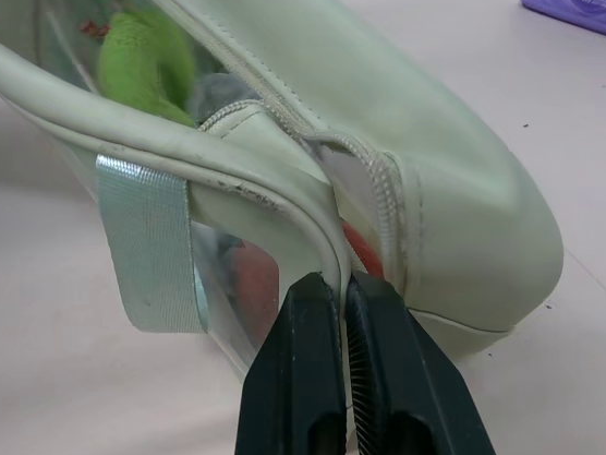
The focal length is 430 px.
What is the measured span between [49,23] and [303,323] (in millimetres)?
180

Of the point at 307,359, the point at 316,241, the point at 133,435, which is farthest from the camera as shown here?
the point at 133,435

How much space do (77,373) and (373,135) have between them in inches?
7.34

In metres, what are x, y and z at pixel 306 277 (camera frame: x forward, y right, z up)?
(0.090, 0.001, -0.011)

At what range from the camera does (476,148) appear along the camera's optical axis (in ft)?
0.332

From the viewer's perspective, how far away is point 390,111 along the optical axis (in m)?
0.105

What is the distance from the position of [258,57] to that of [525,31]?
42.6 centimetres

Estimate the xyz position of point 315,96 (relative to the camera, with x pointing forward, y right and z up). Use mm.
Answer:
(111, 3, 33)

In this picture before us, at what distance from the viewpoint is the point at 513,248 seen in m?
0.102

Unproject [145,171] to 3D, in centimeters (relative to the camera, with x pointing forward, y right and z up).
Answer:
(9.8, -3.6, 1.3)

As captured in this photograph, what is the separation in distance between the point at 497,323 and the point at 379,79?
71 mm

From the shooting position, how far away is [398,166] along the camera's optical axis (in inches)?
3.75

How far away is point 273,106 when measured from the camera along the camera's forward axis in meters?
0.111

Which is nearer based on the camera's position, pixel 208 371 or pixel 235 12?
pixel 235 12

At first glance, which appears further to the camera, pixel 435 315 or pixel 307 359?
pixel 435 315

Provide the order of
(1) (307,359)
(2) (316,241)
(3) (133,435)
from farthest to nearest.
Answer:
(3) (133,435) > (2) (316,241) > (1) (307,359)

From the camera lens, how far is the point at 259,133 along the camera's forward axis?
10.3cm

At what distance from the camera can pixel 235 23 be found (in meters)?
0.116

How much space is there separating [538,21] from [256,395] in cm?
52.0

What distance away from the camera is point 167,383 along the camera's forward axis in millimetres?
203

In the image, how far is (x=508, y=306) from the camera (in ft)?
0.363

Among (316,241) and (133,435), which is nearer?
(316,241)

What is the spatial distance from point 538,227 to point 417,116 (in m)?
0.040
